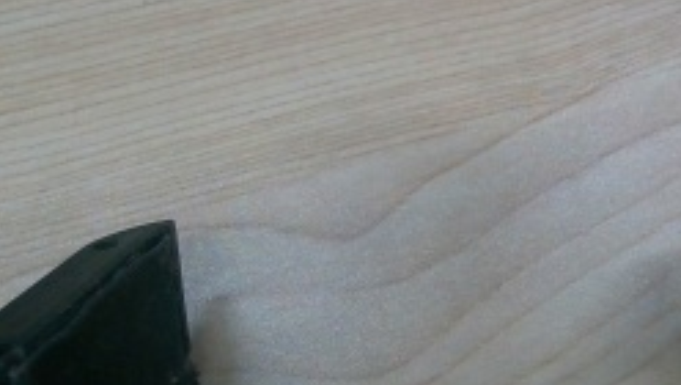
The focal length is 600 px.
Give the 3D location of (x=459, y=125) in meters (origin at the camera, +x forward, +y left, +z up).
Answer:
(0.118, -0.024, 0.013)

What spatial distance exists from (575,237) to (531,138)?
2.2 centimetres

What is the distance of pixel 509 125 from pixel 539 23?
0.093ft

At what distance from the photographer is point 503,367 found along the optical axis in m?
0.095

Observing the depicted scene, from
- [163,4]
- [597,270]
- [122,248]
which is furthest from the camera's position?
[163,4]

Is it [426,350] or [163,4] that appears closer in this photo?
[426,350]

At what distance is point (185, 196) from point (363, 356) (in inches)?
1.79

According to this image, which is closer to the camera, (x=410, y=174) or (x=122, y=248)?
(x=122, y=248)

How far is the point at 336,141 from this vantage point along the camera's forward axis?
11.9cm

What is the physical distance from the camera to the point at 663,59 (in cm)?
12.2

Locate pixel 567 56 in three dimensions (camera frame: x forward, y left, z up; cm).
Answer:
(12.5, -4.8, 2.9)

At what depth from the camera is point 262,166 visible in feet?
0.385

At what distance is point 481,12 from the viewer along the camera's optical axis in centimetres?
13.2

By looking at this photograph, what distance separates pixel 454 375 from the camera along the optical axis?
3.75 inches

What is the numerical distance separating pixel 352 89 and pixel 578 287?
0.194 feet

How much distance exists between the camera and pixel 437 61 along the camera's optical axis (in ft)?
0.414

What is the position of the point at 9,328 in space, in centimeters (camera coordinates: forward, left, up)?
(6.4, 3.4, -1.4)

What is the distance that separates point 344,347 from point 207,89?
2.41 inches

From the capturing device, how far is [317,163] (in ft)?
0.383

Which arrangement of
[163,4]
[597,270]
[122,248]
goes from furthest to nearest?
1. [163,4]
2. [597,270]
3. [122,248]

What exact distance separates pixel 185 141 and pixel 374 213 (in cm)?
4.0

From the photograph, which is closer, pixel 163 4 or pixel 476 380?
pixel 476 380

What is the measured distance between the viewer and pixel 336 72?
127 mm
